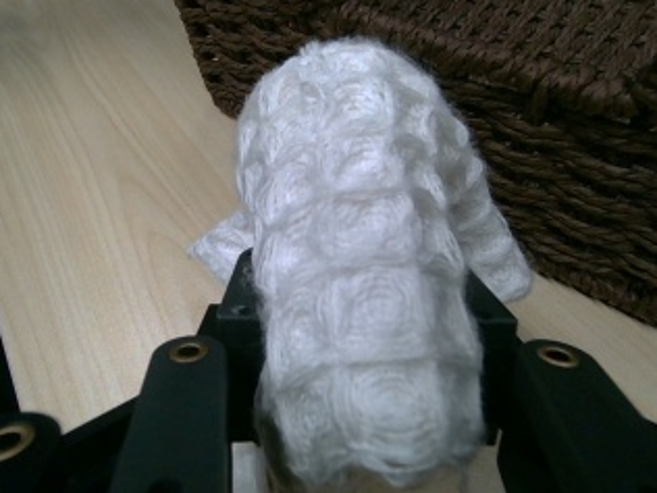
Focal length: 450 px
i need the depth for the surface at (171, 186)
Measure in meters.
0.200 meters from the camera.
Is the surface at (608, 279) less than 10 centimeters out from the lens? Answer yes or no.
No
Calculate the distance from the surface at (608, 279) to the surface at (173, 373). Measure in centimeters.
About 13.7 centimeters apart.
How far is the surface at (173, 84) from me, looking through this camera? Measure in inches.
Roughly 9.6 inches from the viewpoint.
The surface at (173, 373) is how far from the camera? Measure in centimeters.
Its depth is about 6.3 centimeters.
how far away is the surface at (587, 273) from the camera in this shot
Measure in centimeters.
14.9 centimeters from the camera.
